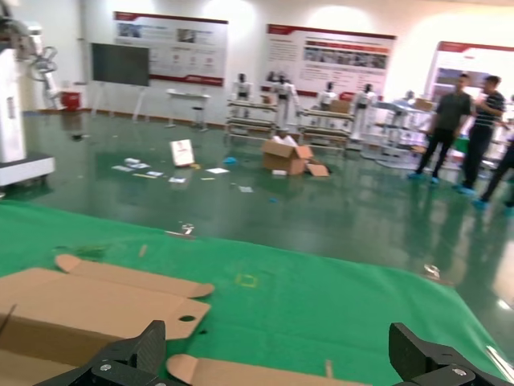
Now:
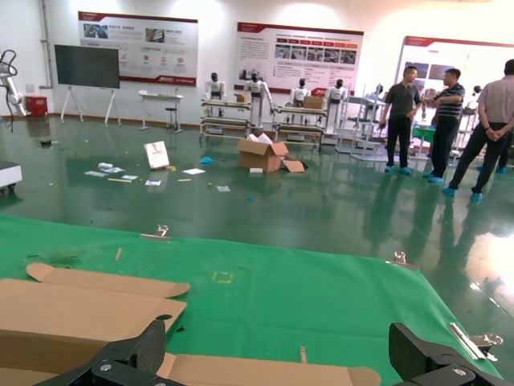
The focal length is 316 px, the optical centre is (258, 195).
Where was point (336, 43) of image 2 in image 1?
[367, 46]
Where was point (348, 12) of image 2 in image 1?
[381, 16]
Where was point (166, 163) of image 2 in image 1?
[191, 161]
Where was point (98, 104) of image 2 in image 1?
[128, 101]
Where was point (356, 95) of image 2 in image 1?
[384, 100]
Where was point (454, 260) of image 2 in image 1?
[483, 276]
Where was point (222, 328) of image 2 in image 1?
[245, 334]
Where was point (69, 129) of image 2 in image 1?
[99, 124]
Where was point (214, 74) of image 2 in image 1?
[241, 75]
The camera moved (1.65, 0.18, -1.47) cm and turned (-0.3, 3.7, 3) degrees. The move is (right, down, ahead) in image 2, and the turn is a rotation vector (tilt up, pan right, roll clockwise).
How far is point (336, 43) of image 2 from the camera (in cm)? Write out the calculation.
Match in image 1: (367, 46)
Lens distortion: small
Without the rotation = (367, 46) rotated by (0.3, -3.7, -3) degrees = (337, 42)
Parallax in x = 337 - 336 = 1 px, too small to triangulate
Estimated depth: about 576.7 cm
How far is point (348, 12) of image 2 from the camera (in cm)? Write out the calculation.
Match in image 1: (381, 16)
Lens distortion: small
Without the rotation = (381, 16) rotated by (0.3, -3.7, -3) degrees = (349, 12)
Parallax in x = 349 - 348 = 1 px, too small to triangulate
Estimated depth: about 558.7 cm
